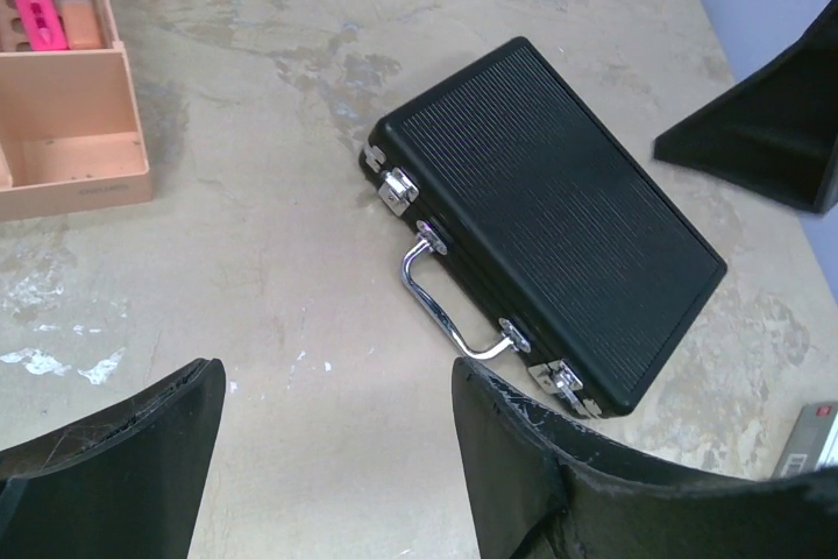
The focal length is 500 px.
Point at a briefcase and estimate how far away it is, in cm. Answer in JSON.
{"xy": [552, 227], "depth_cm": 40.7}
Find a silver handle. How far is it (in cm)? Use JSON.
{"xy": [513, 342], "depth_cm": 40.8}
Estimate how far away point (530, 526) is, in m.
0.082
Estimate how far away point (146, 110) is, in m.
0.402
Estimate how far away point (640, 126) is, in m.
0.578
